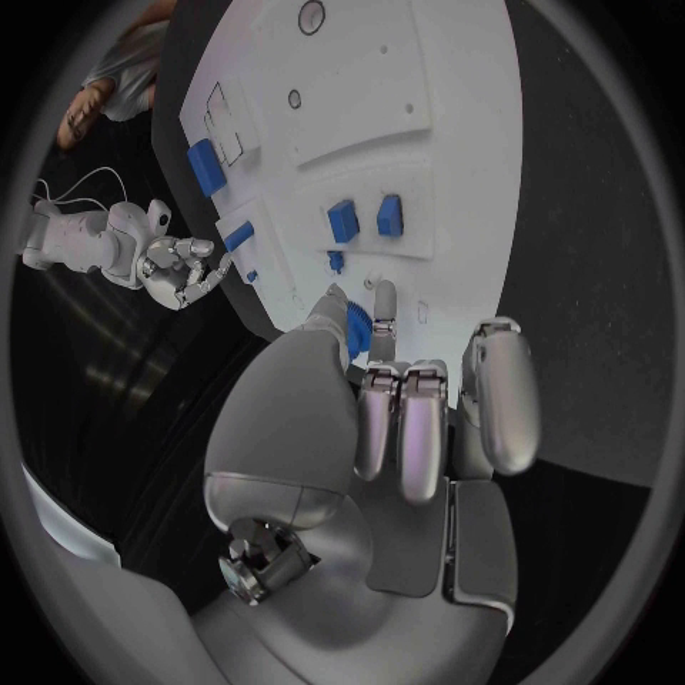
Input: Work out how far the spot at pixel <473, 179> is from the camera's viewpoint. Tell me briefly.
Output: Depth: 0.082 m.
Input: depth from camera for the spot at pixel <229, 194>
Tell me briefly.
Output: Approximately 0.204 m.
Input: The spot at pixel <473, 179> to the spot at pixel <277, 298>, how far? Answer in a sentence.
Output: They're about 0.285 m apart.
